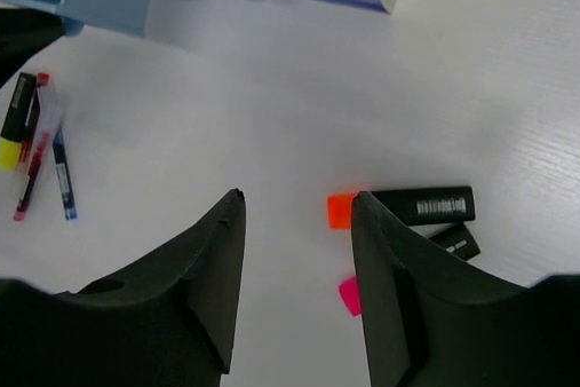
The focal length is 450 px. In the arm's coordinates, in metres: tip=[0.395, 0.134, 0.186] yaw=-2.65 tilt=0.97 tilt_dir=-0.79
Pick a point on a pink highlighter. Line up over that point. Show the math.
Pink highlighter: at (347, 294)
Spot straight below the gripper: (405, 176)
Gap right in the image ~ -0.044 m
Gap up in the image ~ -0.089 m
Image right, in the arm's axes = (cos(yaw), sin(yaw)) = (cos(-2.65), sin(-2.65)) = (-0.882, -0.472)
Image up, in the arm's axes = (-sin(yaw), cos(yaw)) = (0.472, -0.882)
Move = gap right * image right + gap up * image up = -0.044 * (-0.882, -0.472) + (-0.089) * (0.472, -0.882) = (-0.003, 0.099) m
Goal = tip + move = (0.395, 0.134) + (-0.003, 0.099) = (0.392, 0.233) m
Distance to move = sqrt((-0.003)**2 + 0.099**2) = 0.099 m
Lined up to begin with (within 0.02 m)? 0.099 >= 0.02, so no
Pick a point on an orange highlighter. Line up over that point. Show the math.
Orange highlighter: at (402, 204)
Spot straight below the gripper: (405, 176)
Gap right in the image ~ -0.001 m
Gap up in the image ~ -0.020 m
Image right, in the arm's axes = (cos(yaw), sin(yaw)) = (cos(-2.65), sin(-2.65)) = (-0.882, -0.472)
Image up, in the arm's axes = (-sin(yaw), cos(yaw)) = (0.472, -0.882)
Move = gap right * image right + gap up * image up = -0.001 * (-0.882, -0.472) + (-0.020) * (0.472, -0.882) = (-0.009, 0.018) m
Goal = tip + move = (0.395, 0.134) + (-0.009, 0.018) = (0.386, 0.152) m
Distance to move = sqrt((-0.009)**2 + 0.018**2) = 0.02012 m
Lined up to begin with (within 0.02 m)? 0.02012 >= 0.02, so no
